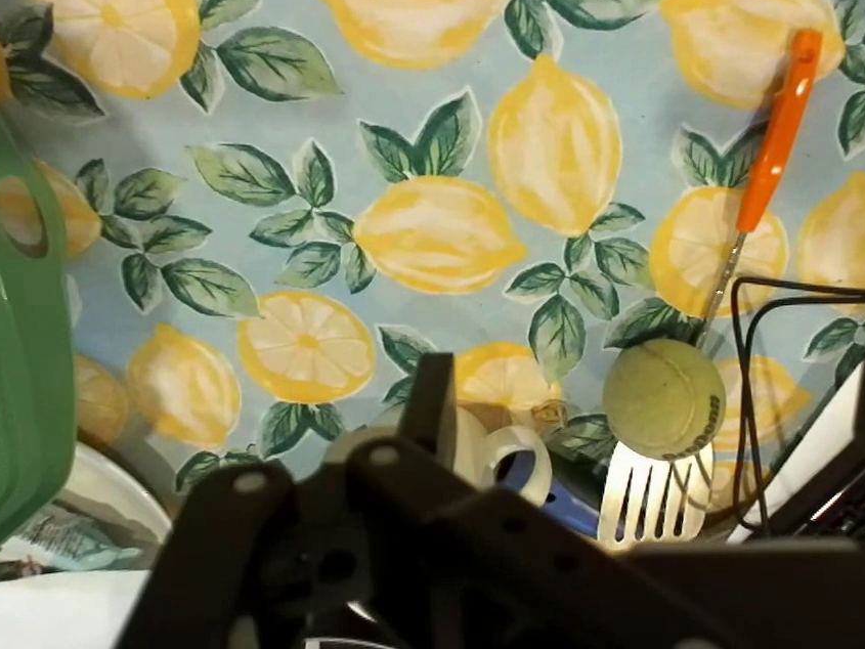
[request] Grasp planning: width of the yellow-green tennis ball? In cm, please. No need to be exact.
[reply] about 6 cm
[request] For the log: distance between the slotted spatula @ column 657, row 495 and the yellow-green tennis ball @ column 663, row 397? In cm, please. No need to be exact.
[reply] about 10 cm
